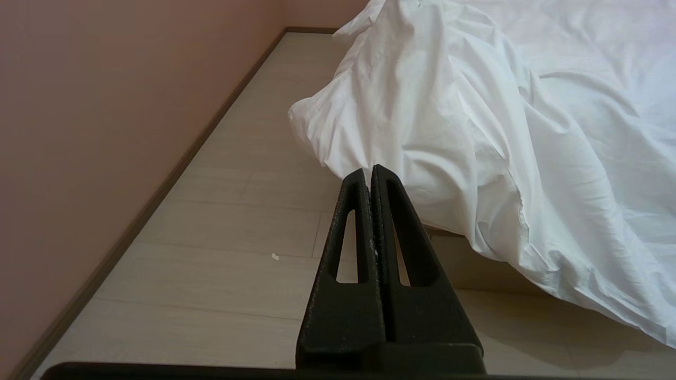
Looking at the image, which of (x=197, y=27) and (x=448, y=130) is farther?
(x=197, y=27)

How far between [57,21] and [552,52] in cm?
101.0

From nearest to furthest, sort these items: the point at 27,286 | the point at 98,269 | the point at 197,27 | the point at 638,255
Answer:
the point at 638,255 < the point at 27,286 < the point at 98,269 < the point at 197,27

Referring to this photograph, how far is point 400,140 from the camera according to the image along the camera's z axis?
0.47 m

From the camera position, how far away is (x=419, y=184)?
0.49 meters

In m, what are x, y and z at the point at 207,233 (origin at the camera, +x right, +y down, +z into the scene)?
(-0.398, 0.120, 1.049)

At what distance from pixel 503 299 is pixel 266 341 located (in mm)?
593

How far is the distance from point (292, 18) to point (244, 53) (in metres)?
0.99

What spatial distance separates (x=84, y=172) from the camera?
33.19 inches

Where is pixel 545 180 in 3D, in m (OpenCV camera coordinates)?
(0.314, -0.021, 0.518)

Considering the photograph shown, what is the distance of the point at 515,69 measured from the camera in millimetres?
545

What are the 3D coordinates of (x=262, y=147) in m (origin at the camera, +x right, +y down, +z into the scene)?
(-0.299, -0.185, 1.357)

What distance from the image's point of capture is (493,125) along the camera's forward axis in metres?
0.47

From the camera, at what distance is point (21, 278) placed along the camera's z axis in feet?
2.31

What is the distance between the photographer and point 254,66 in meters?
1.98

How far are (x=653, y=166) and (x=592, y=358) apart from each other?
0.49m

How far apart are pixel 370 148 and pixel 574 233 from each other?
0.34m

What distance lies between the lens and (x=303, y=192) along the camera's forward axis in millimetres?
1168

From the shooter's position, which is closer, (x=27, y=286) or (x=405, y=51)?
(x=405, y=51)

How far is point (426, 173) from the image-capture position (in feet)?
1.58

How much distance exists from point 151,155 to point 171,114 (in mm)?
187

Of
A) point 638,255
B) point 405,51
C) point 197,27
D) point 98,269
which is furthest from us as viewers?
point 197,27

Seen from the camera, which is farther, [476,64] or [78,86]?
[78,86]
